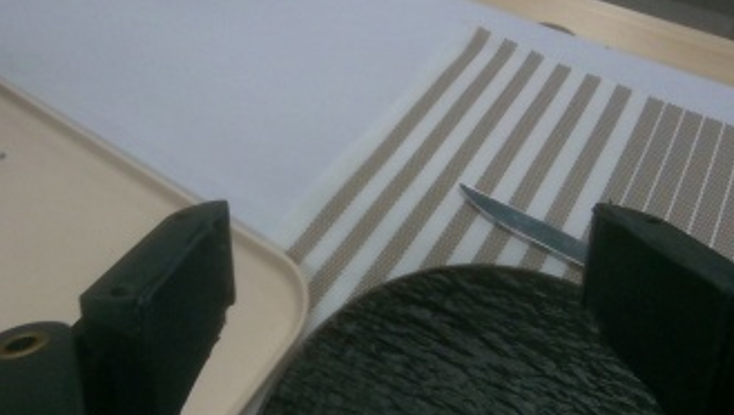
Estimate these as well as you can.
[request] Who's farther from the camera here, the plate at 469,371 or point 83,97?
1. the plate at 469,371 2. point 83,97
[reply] 2
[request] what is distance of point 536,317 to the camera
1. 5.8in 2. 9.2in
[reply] 2
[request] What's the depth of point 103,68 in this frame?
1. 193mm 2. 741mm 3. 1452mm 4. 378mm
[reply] 4
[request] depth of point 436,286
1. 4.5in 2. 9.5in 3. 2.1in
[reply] 2
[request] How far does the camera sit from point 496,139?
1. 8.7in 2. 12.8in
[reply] 2
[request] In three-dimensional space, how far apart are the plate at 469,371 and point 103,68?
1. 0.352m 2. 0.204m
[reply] 1
